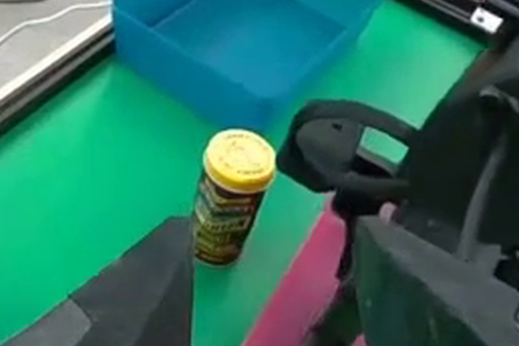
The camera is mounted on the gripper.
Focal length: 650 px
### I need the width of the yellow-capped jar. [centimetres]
Around 4.5 cm.

